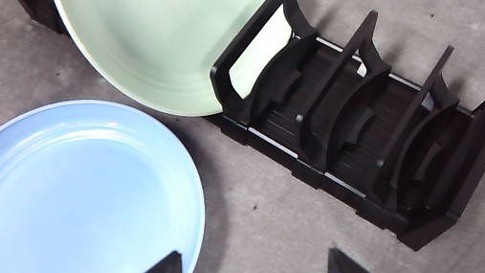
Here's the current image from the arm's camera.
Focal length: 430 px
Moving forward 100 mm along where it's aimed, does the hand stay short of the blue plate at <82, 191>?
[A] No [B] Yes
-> B
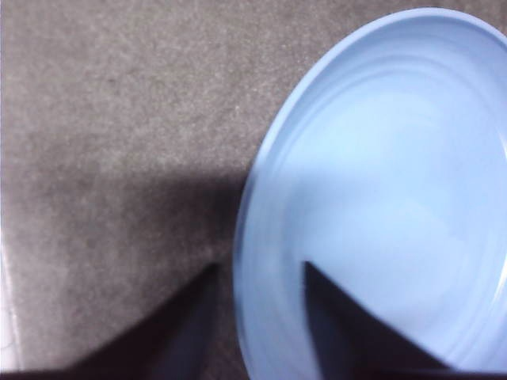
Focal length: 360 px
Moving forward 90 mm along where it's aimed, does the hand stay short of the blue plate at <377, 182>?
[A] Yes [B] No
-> B
